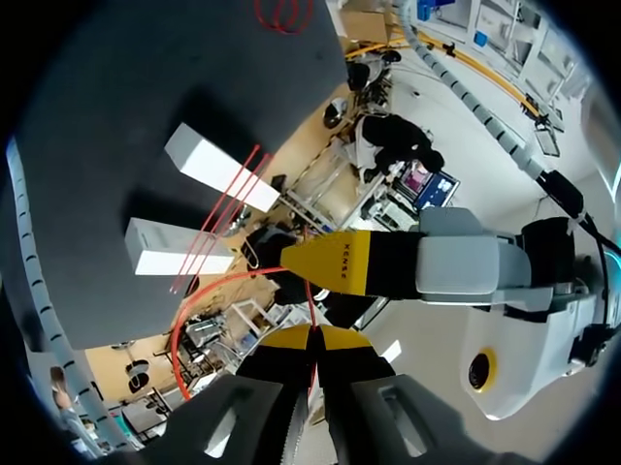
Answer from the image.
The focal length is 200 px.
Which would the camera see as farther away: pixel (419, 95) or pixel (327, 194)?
pixel (327, 194)
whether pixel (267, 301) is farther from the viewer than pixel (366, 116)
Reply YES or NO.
YES
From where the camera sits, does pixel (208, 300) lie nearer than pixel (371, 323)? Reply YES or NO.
YES
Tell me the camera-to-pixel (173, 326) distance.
approx. 1.93 m
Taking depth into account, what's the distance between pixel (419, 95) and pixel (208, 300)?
approx. 3.80 m
